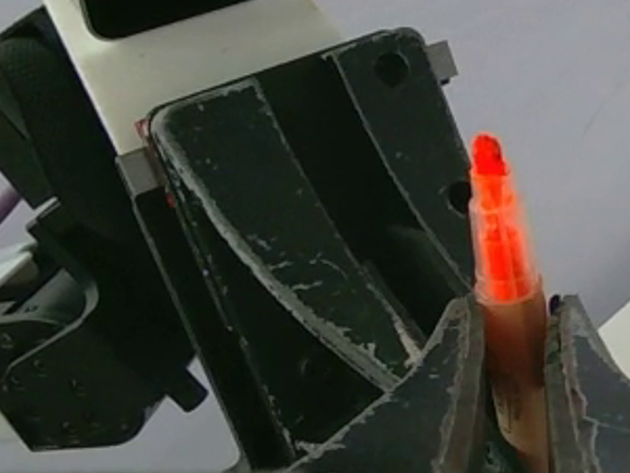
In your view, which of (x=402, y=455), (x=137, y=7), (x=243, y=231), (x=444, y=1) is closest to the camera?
(x=402, y=455)

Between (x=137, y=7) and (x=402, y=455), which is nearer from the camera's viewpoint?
(x=402, y=455)

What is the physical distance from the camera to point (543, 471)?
0.480 feet

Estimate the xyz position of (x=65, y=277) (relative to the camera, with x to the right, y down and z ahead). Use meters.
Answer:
(-0.079, 0.013, 0.328)

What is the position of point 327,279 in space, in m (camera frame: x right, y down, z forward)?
(0.003, 0.008, 0.176)

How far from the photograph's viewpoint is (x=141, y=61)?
0.685 ft

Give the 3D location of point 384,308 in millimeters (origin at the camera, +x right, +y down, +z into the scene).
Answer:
(14, 13, 172)

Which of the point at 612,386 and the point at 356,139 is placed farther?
the point at 356,139

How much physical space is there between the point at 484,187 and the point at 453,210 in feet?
0.181

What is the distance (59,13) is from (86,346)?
0.417 ft

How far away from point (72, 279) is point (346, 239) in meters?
0.150

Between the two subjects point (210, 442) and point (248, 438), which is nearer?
point (248, 438)

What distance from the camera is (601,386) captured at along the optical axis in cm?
9.8

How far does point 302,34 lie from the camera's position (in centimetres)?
21.6

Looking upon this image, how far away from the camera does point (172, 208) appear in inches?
8.05

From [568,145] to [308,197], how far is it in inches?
25.67

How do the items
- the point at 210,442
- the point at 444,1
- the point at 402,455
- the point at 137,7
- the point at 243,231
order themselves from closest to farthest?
the point at 402,455, the point at 243,231, the point at 137,7, the point at 444,1, the point at 210,442

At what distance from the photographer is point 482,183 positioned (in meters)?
0.131

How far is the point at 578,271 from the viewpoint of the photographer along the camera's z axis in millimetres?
819

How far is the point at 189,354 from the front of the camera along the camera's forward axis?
0.315 metres

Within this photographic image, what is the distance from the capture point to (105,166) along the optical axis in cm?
28.0

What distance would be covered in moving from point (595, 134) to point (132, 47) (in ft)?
2.139

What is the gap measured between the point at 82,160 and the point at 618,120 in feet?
2.024
